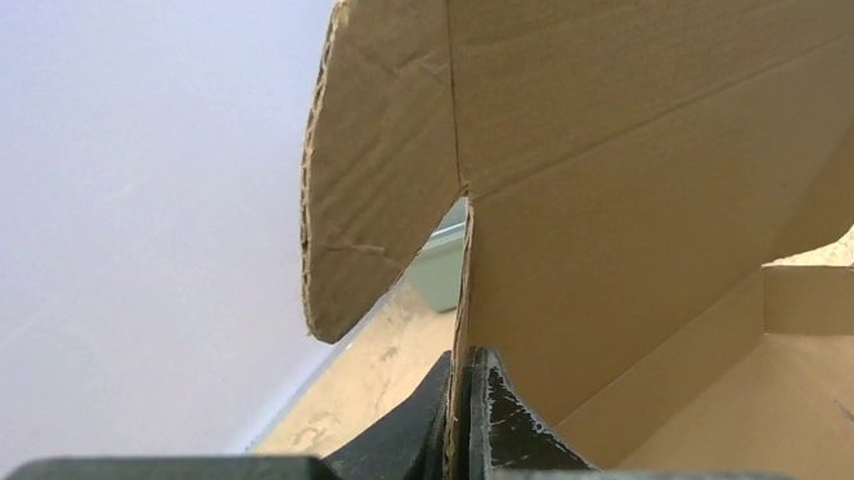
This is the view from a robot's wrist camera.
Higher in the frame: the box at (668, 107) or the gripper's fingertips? the box at (668, 107)
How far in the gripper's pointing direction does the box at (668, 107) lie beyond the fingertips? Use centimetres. 5.3cm
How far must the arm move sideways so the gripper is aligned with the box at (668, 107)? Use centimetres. 5.4cm right
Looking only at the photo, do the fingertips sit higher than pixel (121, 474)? yes
